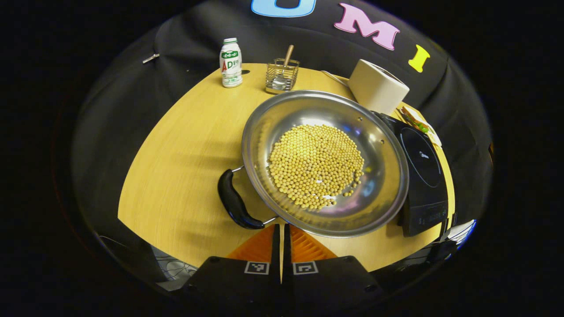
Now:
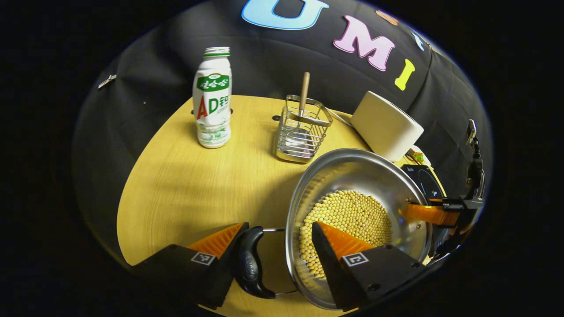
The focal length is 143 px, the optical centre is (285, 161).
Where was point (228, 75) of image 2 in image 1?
[237, 50]
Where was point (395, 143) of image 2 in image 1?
[374, 95]
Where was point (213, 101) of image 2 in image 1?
[229, 62]
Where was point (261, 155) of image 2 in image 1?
[258, 91]
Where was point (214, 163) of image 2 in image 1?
[228, 93]
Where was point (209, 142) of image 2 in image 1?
[227, 83]
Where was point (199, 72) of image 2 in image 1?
[222, 50]
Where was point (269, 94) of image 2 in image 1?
hidden
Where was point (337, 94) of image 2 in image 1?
[346, 65]
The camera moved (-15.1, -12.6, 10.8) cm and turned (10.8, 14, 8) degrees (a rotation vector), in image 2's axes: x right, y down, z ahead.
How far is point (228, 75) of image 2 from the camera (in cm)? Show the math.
Same point in image 1: (237, 50)
Lens distortion: too large to triangulate
Estimated depth ≈ 14.9 cm
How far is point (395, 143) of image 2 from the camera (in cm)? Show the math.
Same point in image 1: (374, 95)
Lens distortion: too large to triangulate
Estimated depth ≈ 29.1 cm
